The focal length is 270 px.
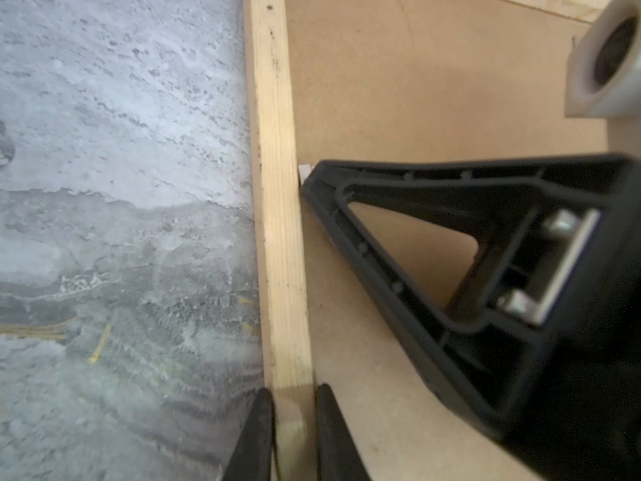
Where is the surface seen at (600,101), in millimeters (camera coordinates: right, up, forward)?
(94, 44, 104)

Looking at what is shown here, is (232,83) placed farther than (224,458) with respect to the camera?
Yes

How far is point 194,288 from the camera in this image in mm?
99

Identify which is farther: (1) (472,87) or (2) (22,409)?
(1) (472,87)

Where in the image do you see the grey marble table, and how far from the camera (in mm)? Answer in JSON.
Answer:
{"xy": [83, 209], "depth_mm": 89}

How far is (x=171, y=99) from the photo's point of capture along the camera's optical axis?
0.347 feet

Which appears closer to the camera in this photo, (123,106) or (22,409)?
(22,409)

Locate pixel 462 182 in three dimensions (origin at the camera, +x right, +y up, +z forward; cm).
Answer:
(3.8, 1.5, 7.9)

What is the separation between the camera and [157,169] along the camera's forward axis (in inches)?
3.93

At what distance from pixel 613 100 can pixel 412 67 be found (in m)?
0.07

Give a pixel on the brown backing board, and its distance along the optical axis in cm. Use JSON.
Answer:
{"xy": [416, 104], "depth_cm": 13.7}

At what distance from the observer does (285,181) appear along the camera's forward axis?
0.316 ft

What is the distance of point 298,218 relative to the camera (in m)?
0.10

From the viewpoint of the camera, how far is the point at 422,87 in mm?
140

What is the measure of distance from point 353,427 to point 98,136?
14.4cm

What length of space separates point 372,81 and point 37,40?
13.4 centimetres

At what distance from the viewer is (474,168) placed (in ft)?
0.26

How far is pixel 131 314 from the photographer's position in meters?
0.09

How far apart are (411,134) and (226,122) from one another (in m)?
0.09
